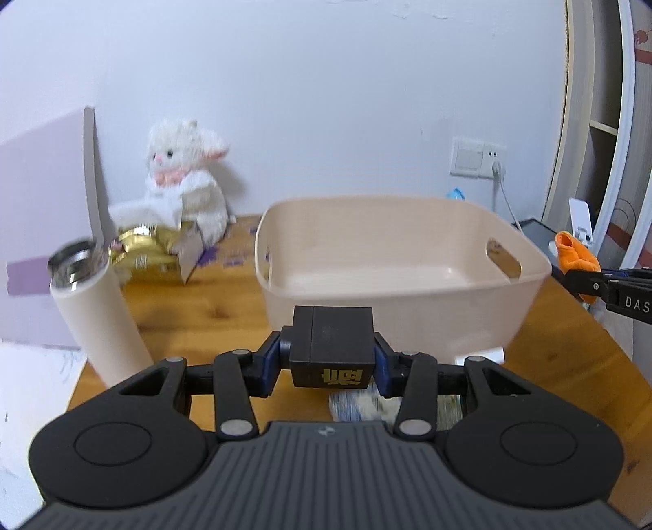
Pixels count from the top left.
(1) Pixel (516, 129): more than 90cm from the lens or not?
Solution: No.
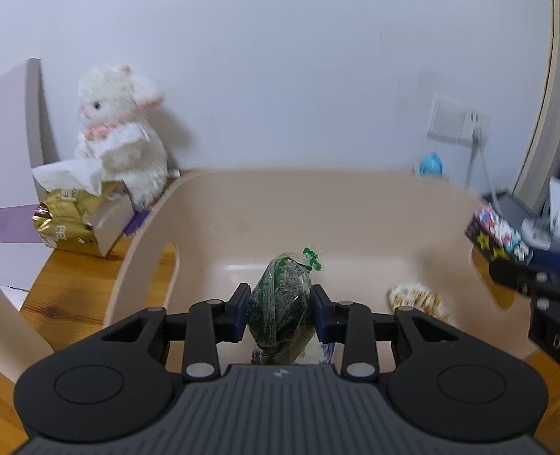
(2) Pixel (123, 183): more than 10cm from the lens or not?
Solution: Yes.
